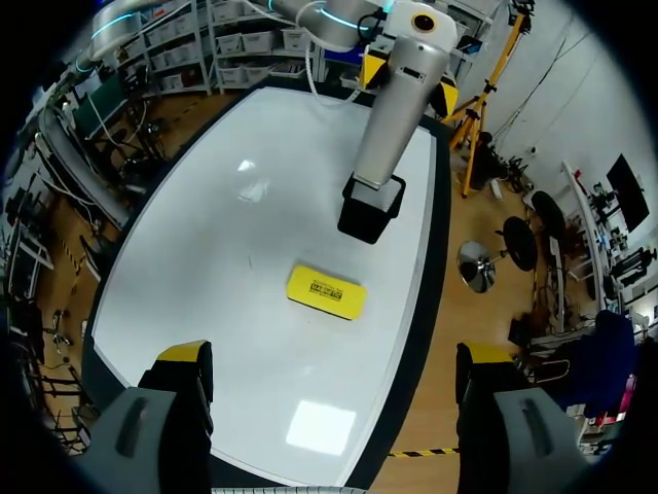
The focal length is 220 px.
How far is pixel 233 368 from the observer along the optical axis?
26.6cm

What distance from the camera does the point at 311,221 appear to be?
0.370 metres

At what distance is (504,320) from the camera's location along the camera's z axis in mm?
1162

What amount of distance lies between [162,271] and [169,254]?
0.109 ft

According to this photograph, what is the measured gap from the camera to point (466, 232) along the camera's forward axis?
1.392 metres

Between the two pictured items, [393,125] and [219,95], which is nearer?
[393,125]

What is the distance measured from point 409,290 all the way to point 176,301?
0.397 meters

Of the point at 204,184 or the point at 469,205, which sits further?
the point at 469,205

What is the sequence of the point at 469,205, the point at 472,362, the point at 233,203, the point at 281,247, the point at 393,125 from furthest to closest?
the point at 469,205 → the point at 233,203 → the point at 281,247 → the point at 393,125 → the point at 472,362

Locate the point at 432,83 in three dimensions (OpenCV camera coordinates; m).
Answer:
(0.084, -0.143, 0.129)

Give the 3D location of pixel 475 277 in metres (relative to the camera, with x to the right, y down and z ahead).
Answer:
(0.956, 0.172, 1.240)

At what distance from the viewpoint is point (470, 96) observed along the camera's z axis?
1.366 metres

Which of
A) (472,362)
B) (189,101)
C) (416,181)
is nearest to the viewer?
(472,362)

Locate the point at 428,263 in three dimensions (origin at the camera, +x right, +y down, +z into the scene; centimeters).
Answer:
(17.1, 2.2, 37.0)

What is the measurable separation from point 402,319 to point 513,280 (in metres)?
1.653

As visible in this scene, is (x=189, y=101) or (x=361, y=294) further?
(x=189, y=101)

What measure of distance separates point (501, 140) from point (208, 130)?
108.26 inches

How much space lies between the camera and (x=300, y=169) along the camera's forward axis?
0.414 m

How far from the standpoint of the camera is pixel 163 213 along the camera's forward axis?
1.129ft

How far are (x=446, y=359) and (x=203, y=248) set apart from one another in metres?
1.308

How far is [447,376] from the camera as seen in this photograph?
1001mm

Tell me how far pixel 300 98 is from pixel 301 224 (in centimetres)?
45.0

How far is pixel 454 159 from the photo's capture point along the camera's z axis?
1.674 metres
